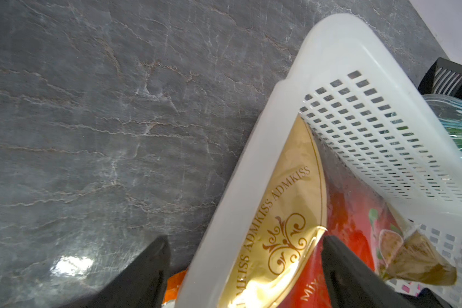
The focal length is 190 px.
how far the basket near <263, 154> from gripper fingers
Answer:
About 46 mm
